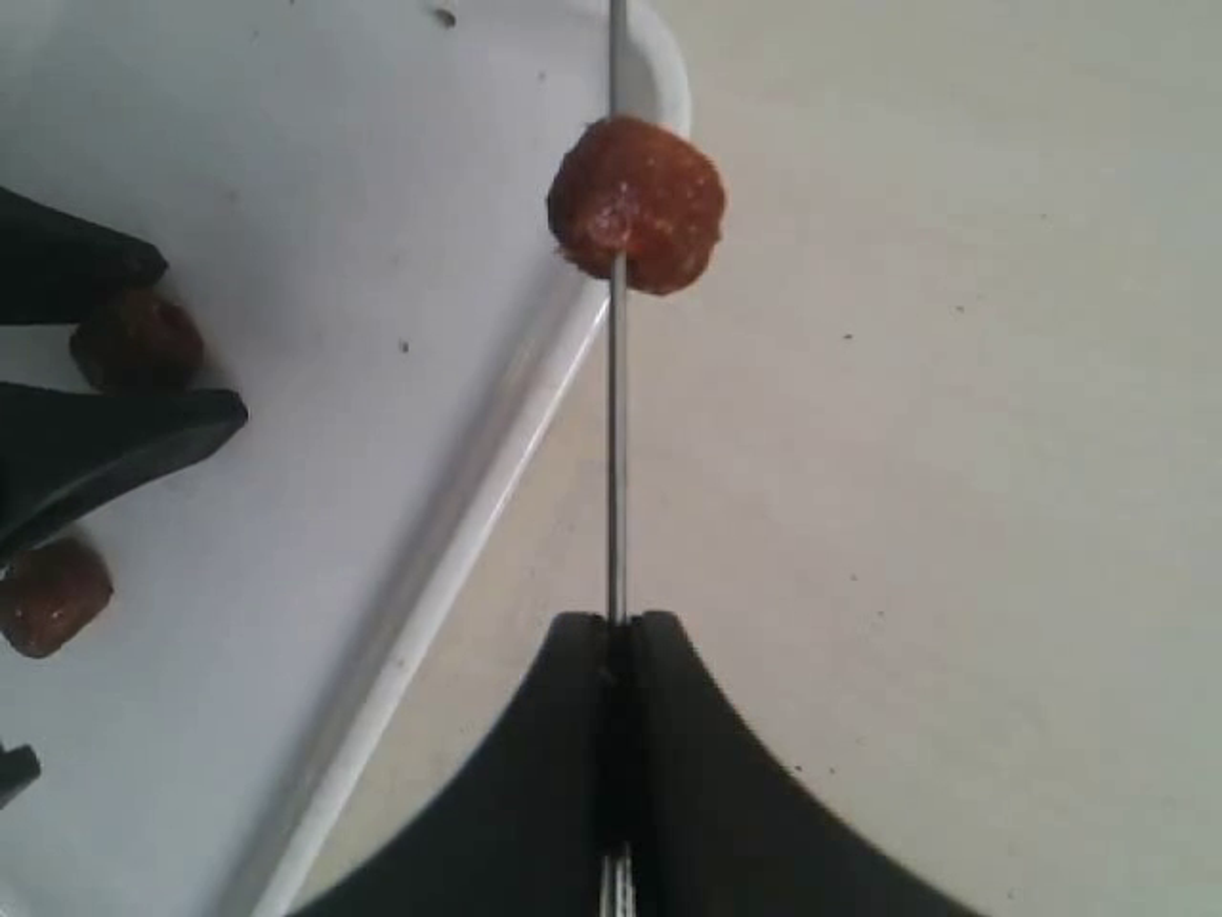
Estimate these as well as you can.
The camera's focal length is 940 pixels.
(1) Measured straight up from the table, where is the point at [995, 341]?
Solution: 0 in
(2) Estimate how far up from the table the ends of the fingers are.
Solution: 3 in
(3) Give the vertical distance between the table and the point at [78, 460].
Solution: 2 in
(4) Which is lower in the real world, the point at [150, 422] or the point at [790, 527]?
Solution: The point at [790, 527]
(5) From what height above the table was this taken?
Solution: 8 in
